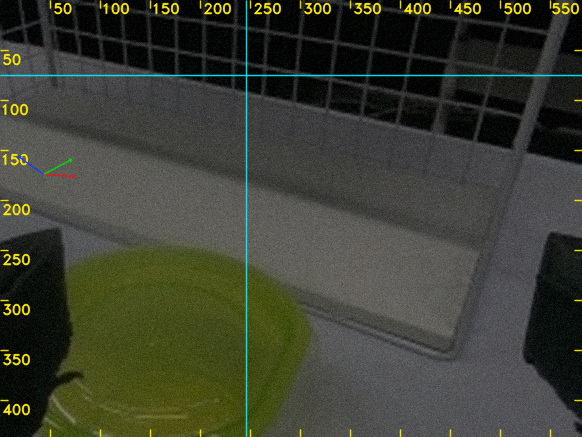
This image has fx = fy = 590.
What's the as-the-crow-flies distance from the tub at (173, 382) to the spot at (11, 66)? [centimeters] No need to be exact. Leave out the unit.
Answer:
51
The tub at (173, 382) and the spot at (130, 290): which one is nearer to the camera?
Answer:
tub at (173, 382)
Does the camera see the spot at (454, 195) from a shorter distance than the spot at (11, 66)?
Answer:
yep
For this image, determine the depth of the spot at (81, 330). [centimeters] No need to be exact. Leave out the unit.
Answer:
21
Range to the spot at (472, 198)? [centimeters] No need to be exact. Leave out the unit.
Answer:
40
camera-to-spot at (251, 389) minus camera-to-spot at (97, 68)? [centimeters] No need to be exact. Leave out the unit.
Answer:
-38
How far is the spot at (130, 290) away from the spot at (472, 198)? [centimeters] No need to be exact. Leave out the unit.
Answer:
25
